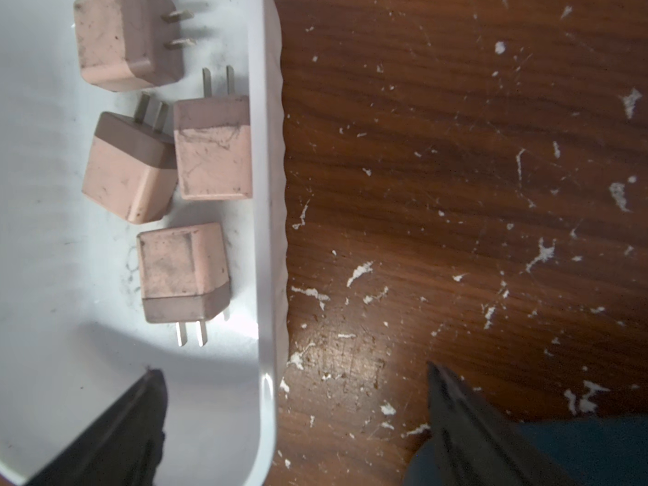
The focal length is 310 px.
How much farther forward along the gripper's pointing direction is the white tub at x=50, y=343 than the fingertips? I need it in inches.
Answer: Approximately 2.6 in
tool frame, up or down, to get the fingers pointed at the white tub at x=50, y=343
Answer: Down
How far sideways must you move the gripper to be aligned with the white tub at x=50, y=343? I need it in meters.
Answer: Left 0.140 m
